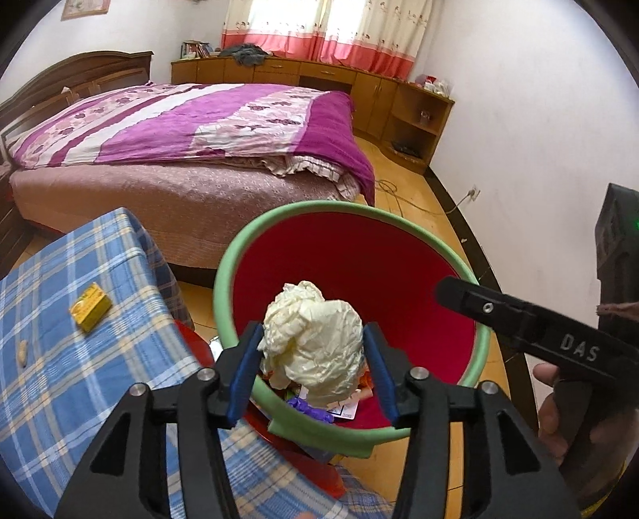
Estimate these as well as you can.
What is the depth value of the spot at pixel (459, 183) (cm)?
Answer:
147.4 cm
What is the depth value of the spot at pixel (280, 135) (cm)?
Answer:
54.2 cm
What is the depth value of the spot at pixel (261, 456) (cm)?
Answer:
12.1 cm
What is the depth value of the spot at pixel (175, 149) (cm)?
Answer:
53.4 cm
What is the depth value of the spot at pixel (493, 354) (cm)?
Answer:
83.7 cm
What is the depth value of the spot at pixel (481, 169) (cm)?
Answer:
122.8 cm
